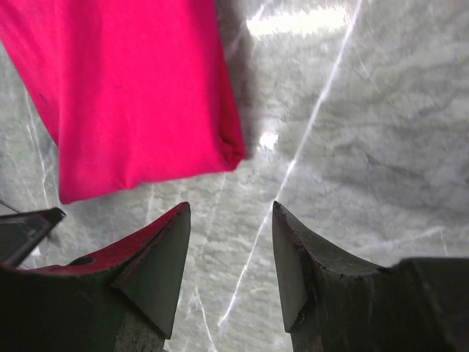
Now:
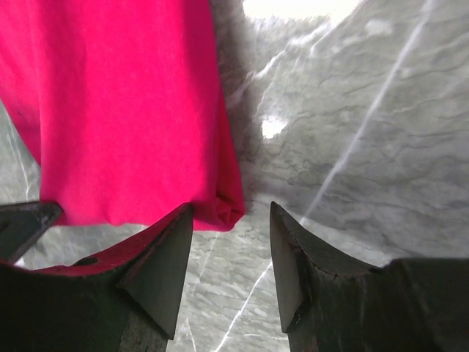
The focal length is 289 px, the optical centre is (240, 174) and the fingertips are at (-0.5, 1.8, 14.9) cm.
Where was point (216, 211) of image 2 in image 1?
[219, 151]
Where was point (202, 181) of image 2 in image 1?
[207, 125]
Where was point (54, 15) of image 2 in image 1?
out of view
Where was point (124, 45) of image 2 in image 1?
[136, 10]
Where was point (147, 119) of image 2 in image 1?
[156, 75]
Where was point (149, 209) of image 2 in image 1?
[161, 162]
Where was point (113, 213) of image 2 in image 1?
[128, 175]
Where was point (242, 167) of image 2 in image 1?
[240, 113]
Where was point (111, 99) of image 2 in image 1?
[124, 62]
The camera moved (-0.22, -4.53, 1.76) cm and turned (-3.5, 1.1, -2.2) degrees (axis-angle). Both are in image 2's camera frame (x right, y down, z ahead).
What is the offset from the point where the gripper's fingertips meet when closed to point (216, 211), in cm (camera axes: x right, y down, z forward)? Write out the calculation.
Same point in image 1: (219, 151)
Lens distortion: small
With the camera's turn undone = (219, 151) rotated by (3.5, -1.1, 2.2) degrees = (214, 132)
Parallax in y = 132 - 211 = -79 px
Pixels from centre = 132 - 174 = -42 px
Depth = (focal length * move down - pixels from centre * move ahead) / parallax = (289 * (-4.53) - (-42) * 1.76) / (-79) = (-1309.17 - (-73.92)) / (-79) = -1235.25 / (-79) = 15.6 cm
Right of the camera = (x - centre x) * depth / focal length = (216 - 240) * 15.6 / 289 = -1.3 cm
Down from the camera = (y - centre y) * depth / focal length = (211 - 174) * 15.6 / 289 = 2.0 cm
From the fingertips = (right, down, depth) - fingertips = (-1.3, 2.0, 15.6) - (-0.5, 1.8, 14.9) = (-0.8, 0.2, 0.7) cm
Between the fingers? yes
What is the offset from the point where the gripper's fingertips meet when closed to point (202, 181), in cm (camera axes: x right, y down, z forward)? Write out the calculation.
Same point in image 1: (207, 125)
Lens distortion: small
With the camera's turn undone = (207, 125) rotated by (3.5, -1.1, 2.2) degrees = (203, 105)
Parallax in y = 105 - 181 = -76 px
Pixels from centre = 105 - 174 = -69 px
Depth = (focal length * move down - pixels from centre * move ahead) / parallax = (289 * (-4.53) - (-69) * 1.76) / (-76) = (-1309.17 - (-121.44)) / (-76) = -1187.73 / (-76) = 15.6 cm
Right of the camera = (x - centre x) * depth / focal length = (202 - 240) * 15.6 / 289 = -2.1 cm
Down from the camera = (y - centre y) * depth / focal length = (181 - 174) * 15.6 / 289 = 0.4 cm
From the fingertips = (right, down, depth) - fingertips = (-2.1, 0.4, 15.6) - (-0.5, 1.8, 14.9) = (-1.6, -1.4, 0.7) cm
Between the fingers? no
